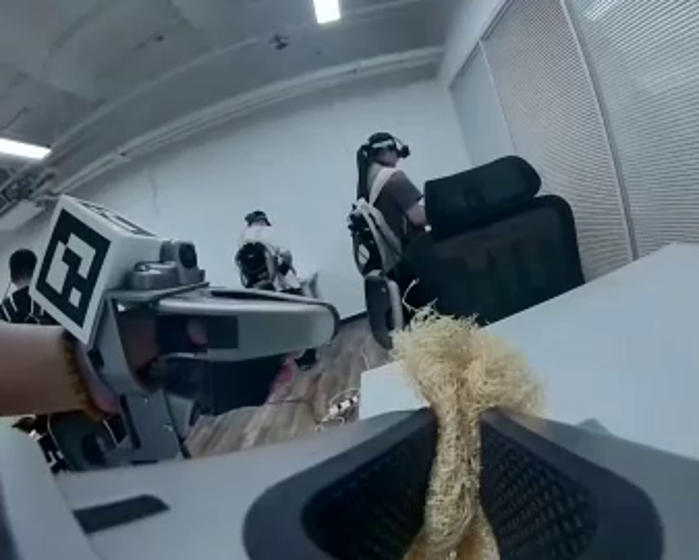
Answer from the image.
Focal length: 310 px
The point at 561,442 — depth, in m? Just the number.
0.065
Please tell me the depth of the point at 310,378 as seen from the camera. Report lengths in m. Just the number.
2.439
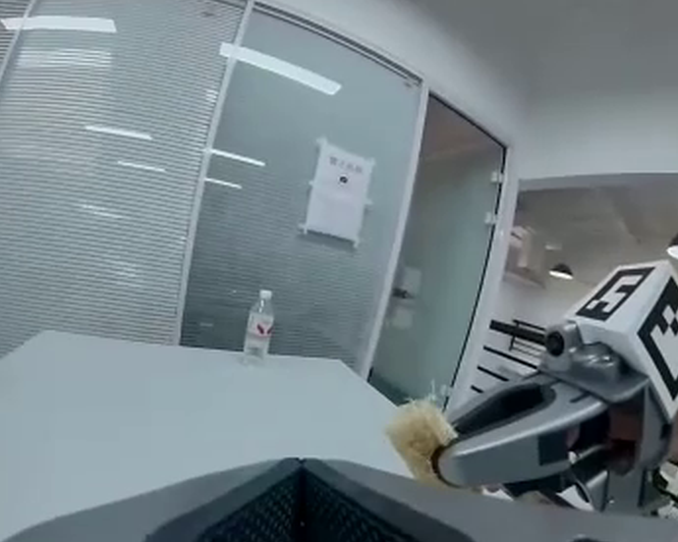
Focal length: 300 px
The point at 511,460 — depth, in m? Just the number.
0.125
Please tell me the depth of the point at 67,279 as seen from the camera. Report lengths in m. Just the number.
0.891
